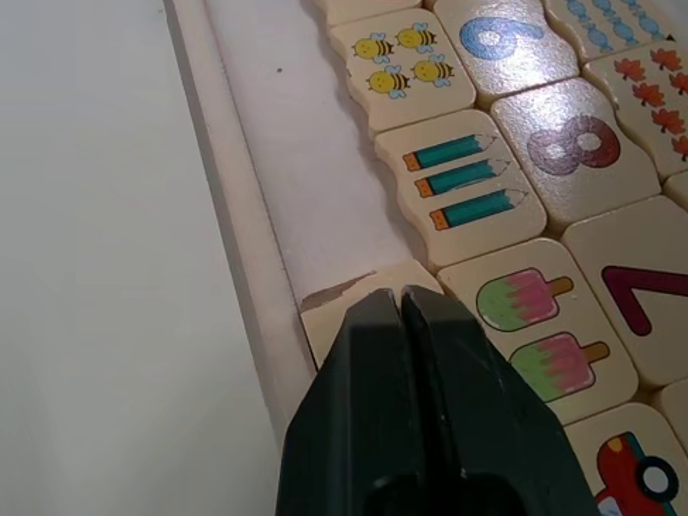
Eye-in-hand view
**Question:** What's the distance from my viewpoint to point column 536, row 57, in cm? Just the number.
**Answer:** 13.7

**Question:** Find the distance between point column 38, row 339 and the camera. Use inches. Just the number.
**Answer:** 4.5

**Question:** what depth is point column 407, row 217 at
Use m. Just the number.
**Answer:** 0.121

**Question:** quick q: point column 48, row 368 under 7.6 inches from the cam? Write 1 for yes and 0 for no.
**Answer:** 1

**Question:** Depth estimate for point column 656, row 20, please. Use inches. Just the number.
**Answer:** 5.6

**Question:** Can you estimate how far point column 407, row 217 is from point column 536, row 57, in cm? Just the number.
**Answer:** 5.6

